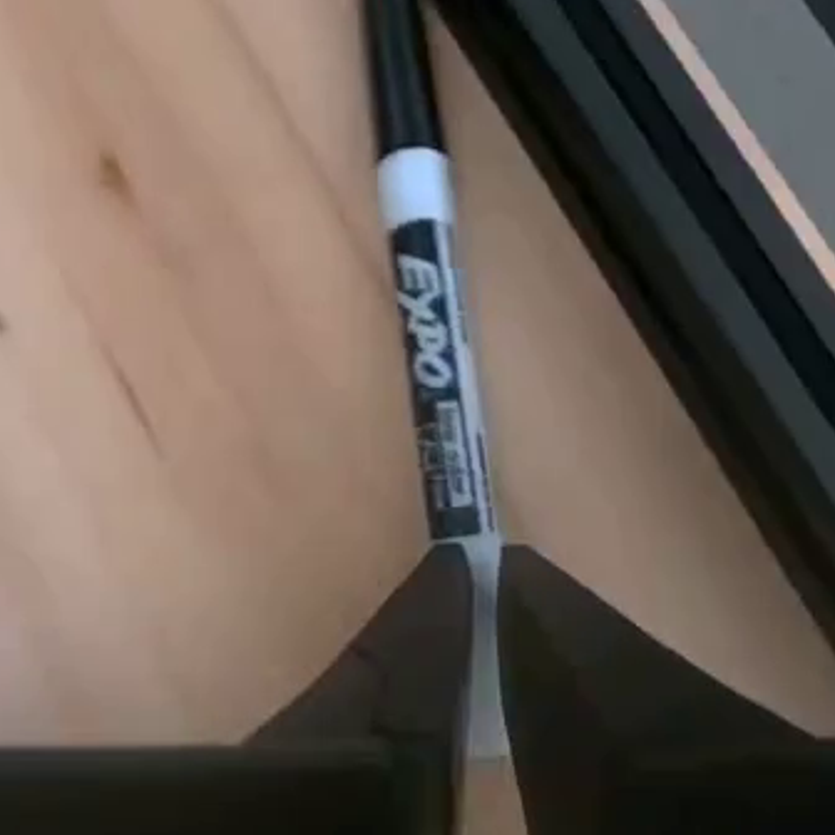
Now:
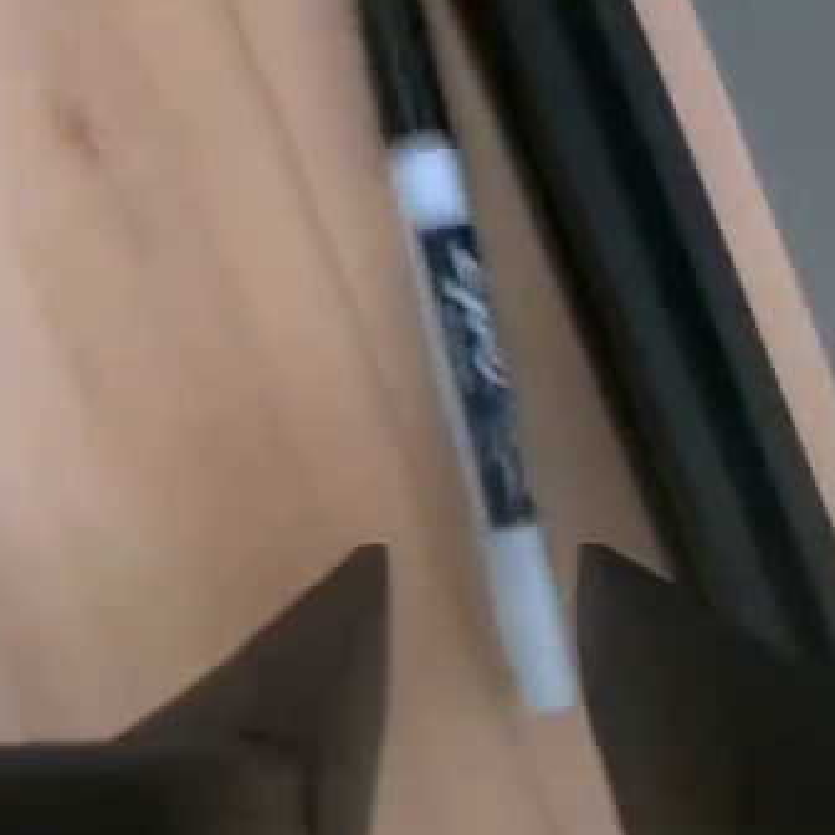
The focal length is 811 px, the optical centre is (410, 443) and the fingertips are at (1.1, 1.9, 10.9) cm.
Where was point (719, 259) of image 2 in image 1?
[770, 213]
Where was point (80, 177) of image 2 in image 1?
[120, 222]
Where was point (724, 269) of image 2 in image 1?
[777, 222]
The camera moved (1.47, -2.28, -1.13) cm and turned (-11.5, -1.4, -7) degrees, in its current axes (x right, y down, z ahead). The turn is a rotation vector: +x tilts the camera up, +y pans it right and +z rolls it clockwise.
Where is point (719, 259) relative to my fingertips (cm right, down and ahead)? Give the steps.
Same point in image 1: (770, 213)
Lens distortion: small
Corrected for the turn = (770, 213) rotated by (11.5, 1.4, 7) degrees = (861, 73)
Disparity in y = 73 − 259 = -186 px
Pixels from centre = 73 − 443 = -370 px
Depth = (focal length × move down − pixels from centre × move ahead) / disparity = (811 × (-2.28) − (-370) × (-1.13)) / (-186) = (-1849.08 − 418.1) / (-186) = -2267.18 / (-186) = 12.2 cm
Right of the camera = (x − centre x) × depth / focal length = (719 − 410) × 12.2 / 811 = 4.6 cm
Down from the camera = (y − centre y) × depth / focal length = (259 − 443) × 12.2 / 811 = -2.8 cm
Offset = (right, down, depth) − fingertips = (4.6, -2.8, 12.2) − (1.1, 1.9, 10.9) = (3.5, -4.7, 1.3) cm
Is that point where the fingertips would close? no
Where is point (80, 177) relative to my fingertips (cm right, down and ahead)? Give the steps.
Same point in image 1: (120, 222)
Lens distortion: small
Corrected for the turn = (120, 222) rotated by (11.5, 1.4, 7) degrees = (160, 1)
Disparity in y = 1 − 177 = -176 px
Pixels from centre = 1 − 443 = -442 px
Depth = (focal length × move down − pixels from centre × move ahead) / disparity = (811 × (-2.28) − (-442) × (-1.13)) / (-176) = (-1849.08 − 499.46) / (-176) = -2348.54 / (-176) = 13.3 cm
Right of the camera = (x − centre x) × depth / focal length = (80 − 410) × 13.3 / 811 = -5.4 cm
Down from the camera = (y − centre y) × depth / focal length = (177 − 443) × 13.3 / 811 = -4.4 cm
Offset = (right, down, depth) − fingertips = (-5.4, -4.4, 13.3) − (1.1, 1.9, 10.9) = (-6.5, -6.3, 2.4) cm
Is that point where the fingertips would close? no
